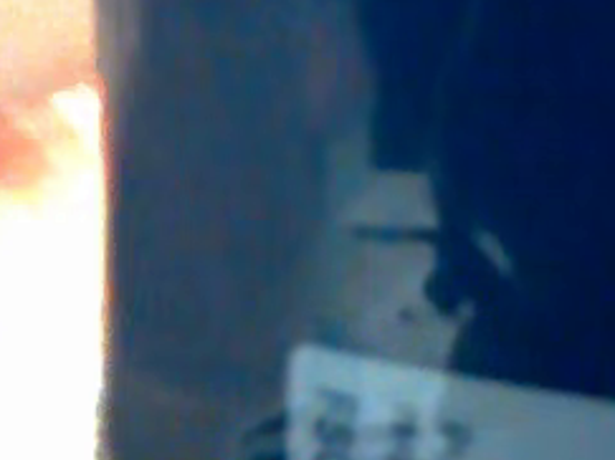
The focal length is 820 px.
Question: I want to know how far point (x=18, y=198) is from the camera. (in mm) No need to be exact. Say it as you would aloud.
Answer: two hundred fifty-nine millimetres

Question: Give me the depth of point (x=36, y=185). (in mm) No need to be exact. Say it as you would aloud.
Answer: two hundred fifty-eight millimetres

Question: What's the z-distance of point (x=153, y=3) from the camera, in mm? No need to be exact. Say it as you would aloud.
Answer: two hundred forty-two millimetres

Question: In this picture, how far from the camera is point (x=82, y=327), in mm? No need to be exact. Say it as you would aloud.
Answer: two hundred fifty-three millimetres

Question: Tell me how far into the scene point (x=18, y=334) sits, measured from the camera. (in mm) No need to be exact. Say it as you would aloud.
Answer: two hundred fifty-eight millimetres

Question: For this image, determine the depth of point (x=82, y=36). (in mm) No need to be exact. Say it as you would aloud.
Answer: two hundred fifty-six millimetres

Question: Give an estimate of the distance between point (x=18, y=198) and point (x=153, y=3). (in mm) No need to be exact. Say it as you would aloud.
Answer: sixty-eight millimetres

